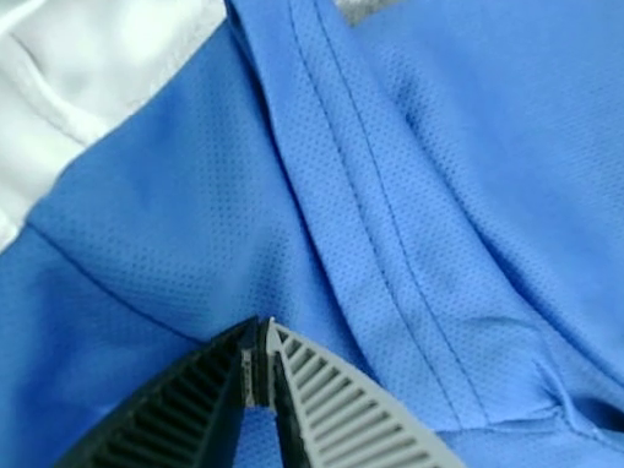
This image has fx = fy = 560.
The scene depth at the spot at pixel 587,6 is 13.5 centimetres.
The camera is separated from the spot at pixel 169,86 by 11.6 centimetres.
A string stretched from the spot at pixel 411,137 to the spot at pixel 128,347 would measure 7.6 centimetres.
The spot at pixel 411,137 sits 12.3 centimetres from the camera.
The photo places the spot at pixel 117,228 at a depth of 11.1 centimetres.
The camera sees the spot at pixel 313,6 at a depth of 11.5 centimetres.
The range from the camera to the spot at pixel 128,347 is 11.9 centimetres.
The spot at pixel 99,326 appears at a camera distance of 11.7 centimetres.
